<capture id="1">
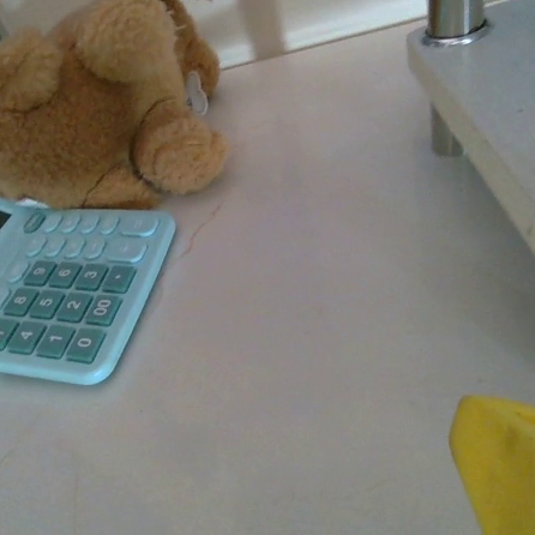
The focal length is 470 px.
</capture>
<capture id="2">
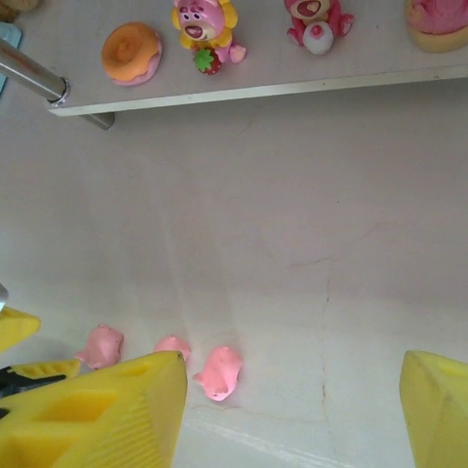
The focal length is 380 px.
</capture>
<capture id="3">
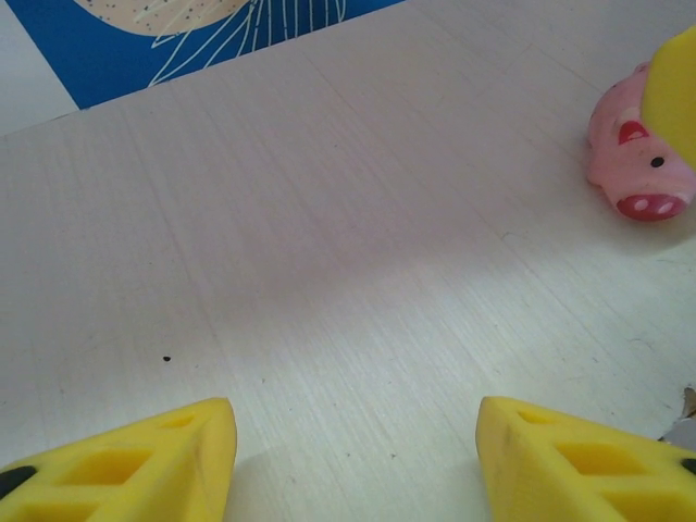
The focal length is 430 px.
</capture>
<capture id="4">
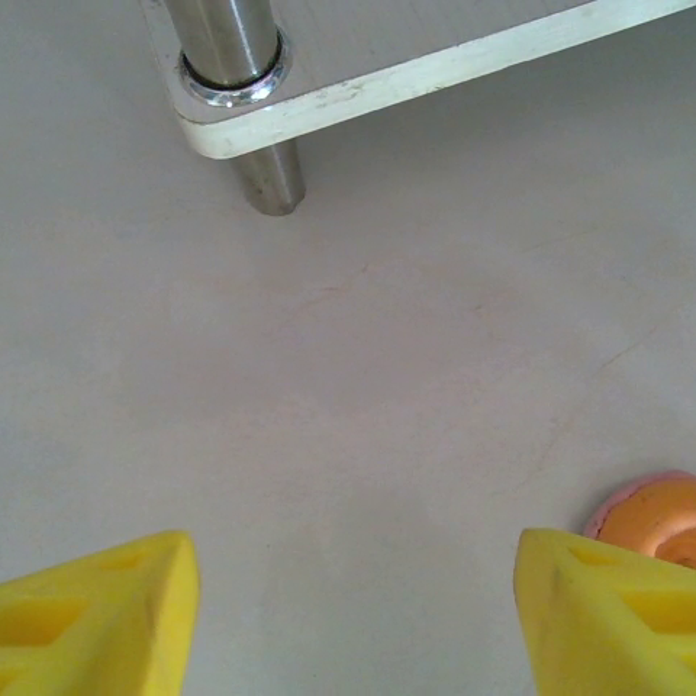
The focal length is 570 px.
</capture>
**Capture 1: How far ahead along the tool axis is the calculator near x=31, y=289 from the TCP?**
15.6 centimetres.

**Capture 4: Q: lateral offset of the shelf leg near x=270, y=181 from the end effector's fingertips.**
Left by 2.8 centimetres.

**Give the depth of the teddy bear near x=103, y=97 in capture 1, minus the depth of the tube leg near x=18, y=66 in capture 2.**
-4.5 centimetres.

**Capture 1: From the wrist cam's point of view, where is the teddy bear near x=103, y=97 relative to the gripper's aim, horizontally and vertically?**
Left by 6.6 centimetres and up by 2.9 centimetres.

